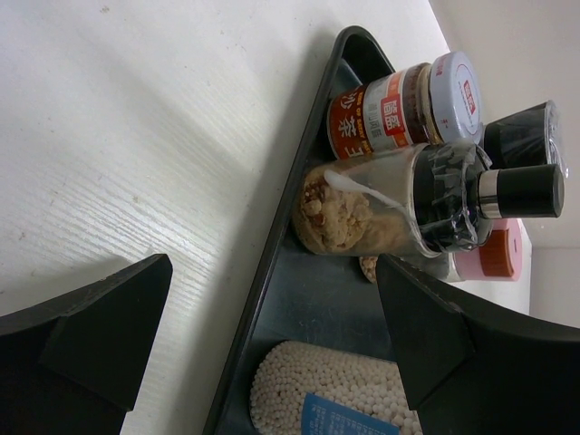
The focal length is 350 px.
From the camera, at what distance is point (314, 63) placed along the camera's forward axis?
10.52 inches

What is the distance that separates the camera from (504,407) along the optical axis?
2.54 inches

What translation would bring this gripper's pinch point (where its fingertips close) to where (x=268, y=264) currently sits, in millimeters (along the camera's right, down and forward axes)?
(-3, 6, 40)

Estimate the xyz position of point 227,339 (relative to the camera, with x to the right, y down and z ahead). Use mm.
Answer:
(-31, 65, 196)

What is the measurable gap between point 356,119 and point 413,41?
0.766ft

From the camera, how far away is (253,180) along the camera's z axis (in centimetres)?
21.7

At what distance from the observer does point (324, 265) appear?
25.9 cm

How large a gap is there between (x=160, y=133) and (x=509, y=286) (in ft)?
2.262

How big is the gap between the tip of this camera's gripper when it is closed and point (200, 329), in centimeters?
6.5

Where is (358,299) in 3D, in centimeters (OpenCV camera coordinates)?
(6.1, 6.3, 28.9)

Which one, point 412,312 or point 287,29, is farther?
point 287,29

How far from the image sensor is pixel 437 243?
185 mm

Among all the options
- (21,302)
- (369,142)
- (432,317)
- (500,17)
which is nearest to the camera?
(432,317)

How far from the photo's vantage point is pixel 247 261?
209 mm

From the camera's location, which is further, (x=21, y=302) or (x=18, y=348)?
(x=21, y=302)

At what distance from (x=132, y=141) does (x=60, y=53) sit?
44 mm

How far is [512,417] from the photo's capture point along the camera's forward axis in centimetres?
6.4

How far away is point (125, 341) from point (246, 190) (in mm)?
118

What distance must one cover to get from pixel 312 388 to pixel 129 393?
94 mm

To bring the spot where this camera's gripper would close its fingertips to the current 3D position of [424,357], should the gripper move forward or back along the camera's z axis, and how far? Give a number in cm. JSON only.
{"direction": "back", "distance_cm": 5.2}

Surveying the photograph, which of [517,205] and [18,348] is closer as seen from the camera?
[18,348]

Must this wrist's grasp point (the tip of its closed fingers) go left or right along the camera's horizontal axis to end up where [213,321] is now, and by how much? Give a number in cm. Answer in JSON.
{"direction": "left", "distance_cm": 3.3}

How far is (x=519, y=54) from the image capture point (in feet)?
1.610

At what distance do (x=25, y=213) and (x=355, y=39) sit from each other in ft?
0.826

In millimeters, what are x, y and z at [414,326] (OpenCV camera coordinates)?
(39, 31, 105)

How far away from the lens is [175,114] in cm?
18.1

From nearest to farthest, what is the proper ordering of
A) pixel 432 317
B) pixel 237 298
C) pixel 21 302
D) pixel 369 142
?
pixel 432 317, pixel 21 302, pixel 237 298, pixel 369 142
